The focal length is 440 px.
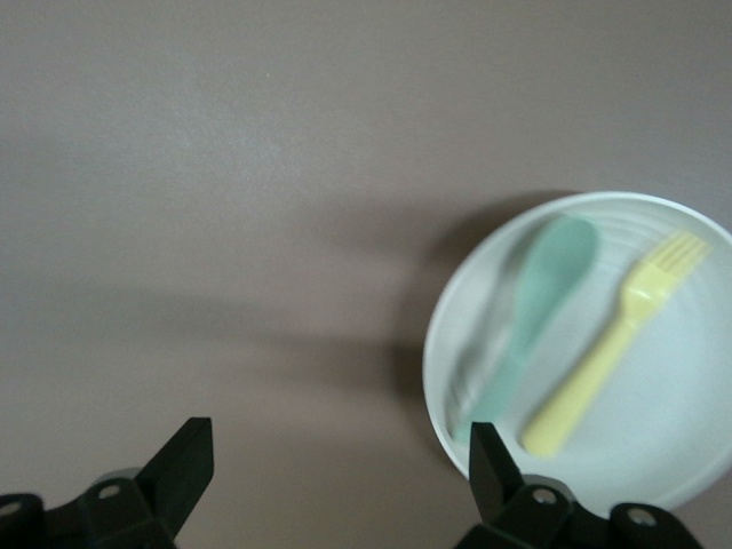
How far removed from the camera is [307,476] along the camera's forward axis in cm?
29.3

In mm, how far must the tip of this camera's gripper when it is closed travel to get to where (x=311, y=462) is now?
142

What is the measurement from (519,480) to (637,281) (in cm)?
19.8

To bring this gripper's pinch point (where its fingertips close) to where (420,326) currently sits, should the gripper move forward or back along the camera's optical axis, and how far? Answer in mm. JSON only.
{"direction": "forward", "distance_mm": 111}

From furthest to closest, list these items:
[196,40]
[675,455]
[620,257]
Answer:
[675,455] > [620,257] > [196,40]

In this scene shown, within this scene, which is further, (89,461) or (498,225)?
(89,461)

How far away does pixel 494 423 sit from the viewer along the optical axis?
285 mm

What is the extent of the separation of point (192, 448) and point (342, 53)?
212mm

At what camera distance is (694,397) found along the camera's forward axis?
28.2 centimetres

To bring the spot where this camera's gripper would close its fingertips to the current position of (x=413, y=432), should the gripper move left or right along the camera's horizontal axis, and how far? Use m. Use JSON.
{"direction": "right", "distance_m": 0.039}

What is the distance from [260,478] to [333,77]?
255 mm

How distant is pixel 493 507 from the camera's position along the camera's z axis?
0.120 metres

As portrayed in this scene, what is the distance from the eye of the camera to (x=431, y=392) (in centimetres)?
27.3

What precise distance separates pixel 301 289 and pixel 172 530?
161 mm

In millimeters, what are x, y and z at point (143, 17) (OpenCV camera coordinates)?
(-124, -143, 240)

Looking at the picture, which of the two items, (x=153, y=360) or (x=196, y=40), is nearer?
(x=196, y=40)

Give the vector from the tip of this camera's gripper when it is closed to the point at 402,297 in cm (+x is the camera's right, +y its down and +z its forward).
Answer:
(3.0, -5.1, 10.7)

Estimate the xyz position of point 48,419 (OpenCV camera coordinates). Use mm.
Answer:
(-208, 91, 284)

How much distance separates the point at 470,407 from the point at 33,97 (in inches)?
12.40

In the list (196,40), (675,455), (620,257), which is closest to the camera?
(196,40)

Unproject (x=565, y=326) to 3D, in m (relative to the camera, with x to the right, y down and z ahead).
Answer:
(0.121, 0.029, 0.274)

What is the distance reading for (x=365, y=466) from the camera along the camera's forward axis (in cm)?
29.2

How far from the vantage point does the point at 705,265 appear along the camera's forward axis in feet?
0.861

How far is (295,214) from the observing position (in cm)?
26.1

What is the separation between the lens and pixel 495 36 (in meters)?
0.243

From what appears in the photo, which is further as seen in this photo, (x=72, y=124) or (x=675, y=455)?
(x=675, y=455)

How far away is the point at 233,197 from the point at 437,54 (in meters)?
0.141
